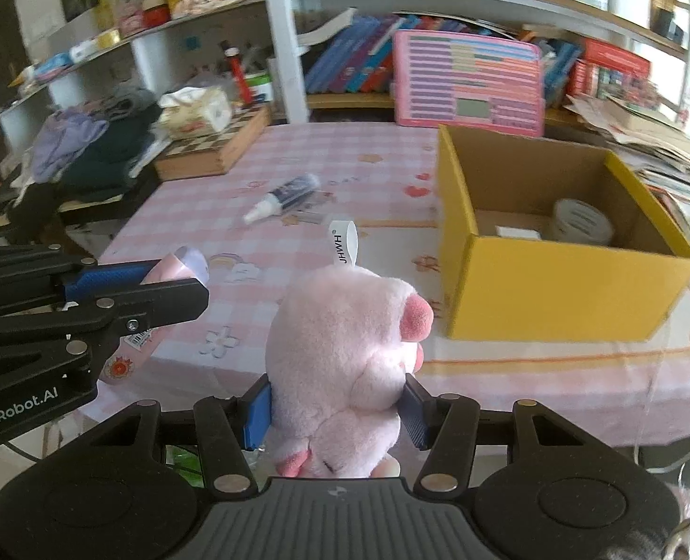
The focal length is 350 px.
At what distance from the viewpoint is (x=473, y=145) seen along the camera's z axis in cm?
37.4

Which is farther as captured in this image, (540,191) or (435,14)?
(435,14)

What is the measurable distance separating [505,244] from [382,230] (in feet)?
0.696

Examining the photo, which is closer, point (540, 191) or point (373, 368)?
point (373, 368)

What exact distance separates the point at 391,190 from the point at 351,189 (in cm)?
5.7

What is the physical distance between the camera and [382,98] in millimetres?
693

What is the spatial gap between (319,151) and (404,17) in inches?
14.87

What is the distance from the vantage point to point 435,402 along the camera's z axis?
0.098 m

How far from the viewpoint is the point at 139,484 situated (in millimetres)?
46

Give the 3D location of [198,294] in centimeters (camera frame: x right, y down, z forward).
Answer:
(-6.0, 0.6, 13.5)

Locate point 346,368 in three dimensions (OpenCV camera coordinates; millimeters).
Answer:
(1, 31, 122)

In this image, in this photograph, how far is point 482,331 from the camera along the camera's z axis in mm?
290

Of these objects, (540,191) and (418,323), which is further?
(540,191)

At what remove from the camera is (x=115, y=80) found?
0.898m

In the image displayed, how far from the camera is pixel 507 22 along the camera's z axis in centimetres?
63.2

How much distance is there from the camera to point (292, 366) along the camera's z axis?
0.125m

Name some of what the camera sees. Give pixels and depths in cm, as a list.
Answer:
- pink toy keyboard (469, 92): 61.0 cm
- open yellow box (555, 285): 23.8 cm
- pink plush pig (346, 355): 12.2 cm
- wooden chessboard box (215, 143): 56.3 cm
- pink tube (176, 265): 13.5 cm
- spray bottle (285, 195): 44.2 cm

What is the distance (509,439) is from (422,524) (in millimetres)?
48
